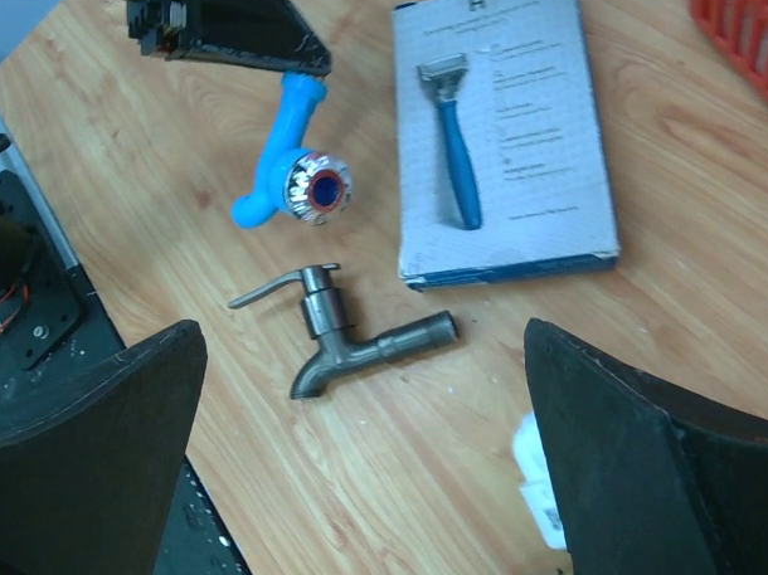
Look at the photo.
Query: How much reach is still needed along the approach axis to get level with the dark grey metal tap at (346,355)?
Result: Approximately 8.2 cm.
